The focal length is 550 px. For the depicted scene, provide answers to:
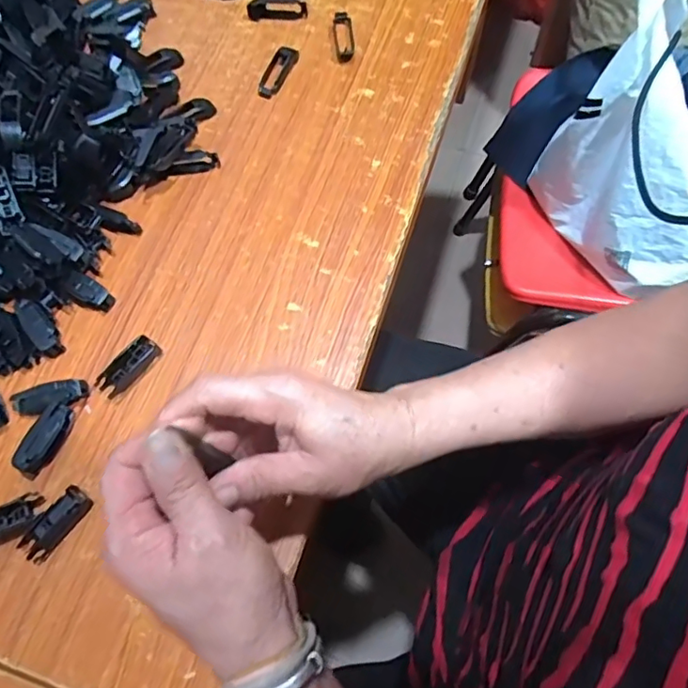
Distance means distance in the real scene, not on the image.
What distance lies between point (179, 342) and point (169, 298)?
1.51 inches

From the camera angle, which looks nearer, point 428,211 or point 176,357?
point 176,357

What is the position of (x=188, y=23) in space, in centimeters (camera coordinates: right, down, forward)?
(-14.8, -30.5, 52.3)

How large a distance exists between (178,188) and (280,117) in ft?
0.358

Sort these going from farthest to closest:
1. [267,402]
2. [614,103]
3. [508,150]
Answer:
[508,150] → [614,103] → [267,402]

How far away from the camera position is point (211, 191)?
455mm

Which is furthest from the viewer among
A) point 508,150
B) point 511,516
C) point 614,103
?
point 508,150

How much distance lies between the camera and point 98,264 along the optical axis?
43.3 centimetres

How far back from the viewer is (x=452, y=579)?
437 millimetres

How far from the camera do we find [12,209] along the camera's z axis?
16.08 inches

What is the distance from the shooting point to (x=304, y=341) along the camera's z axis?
403mm

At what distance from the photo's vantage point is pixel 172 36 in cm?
52.1

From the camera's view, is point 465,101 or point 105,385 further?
point 465,101

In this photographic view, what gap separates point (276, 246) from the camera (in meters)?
0.432

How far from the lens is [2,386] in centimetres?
39.7

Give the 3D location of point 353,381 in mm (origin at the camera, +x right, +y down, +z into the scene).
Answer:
(7, 27, 393)

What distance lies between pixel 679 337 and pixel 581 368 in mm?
63

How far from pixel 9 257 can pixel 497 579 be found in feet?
1.398

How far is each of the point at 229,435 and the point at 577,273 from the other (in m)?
0.471

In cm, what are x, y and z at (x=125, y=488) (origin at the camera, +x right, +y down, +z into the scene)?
(-10.4, 6.9, 26.1)

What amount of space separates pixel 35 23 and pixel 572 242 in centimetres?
56.8

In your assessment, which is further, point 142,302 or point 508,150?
point 508,150

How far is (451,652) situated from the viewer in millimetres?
421
